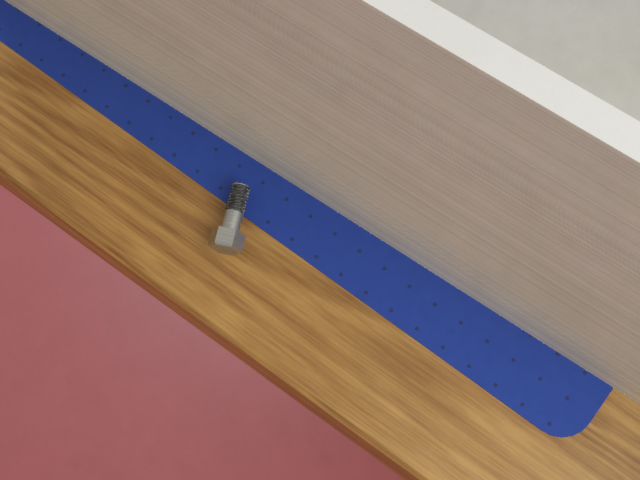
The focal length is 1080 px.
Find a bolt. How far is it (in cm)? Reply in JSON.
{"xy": [231, 223], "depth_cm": 43.7}
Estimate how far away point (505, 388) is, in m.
0.42
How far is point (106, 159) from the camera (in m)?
0.46
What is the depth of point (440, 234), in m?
0.40
